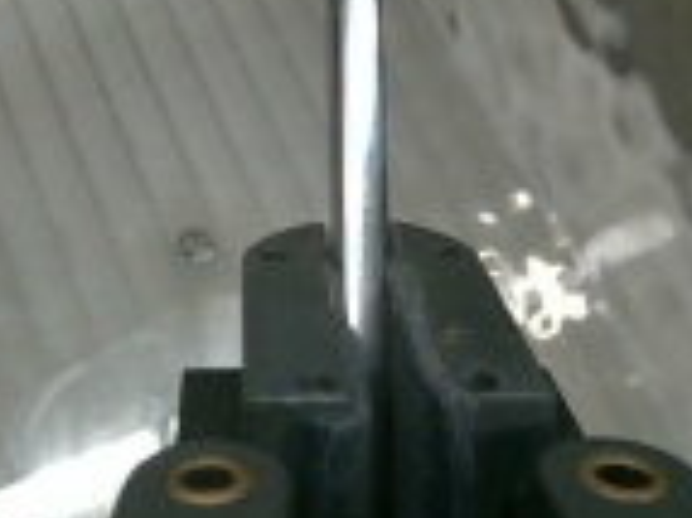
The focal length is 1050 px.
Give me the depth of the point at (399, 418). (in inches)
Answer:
The depth of the point at (399, 418) is 3.5in.
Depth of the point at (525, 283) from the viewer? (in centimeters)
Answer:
From where the picture was taken, the point at (525, 283) is about 21.9cm away.
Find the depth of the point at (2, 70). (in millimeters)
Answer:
Relative to the camera, the point at (2, 70) sits at a depth of 219mm.
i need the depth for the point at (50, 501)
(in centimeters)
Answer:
The point at (50, 501) has a depth from the camera of 18.4cm.
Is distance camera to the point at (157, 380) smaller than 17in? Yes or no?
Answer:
Yes
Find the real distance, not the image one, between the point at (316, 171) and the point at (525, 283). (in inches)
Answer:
A string stretched from the point at (316, 171) to the point at (525, 283) would measure 1.9in.
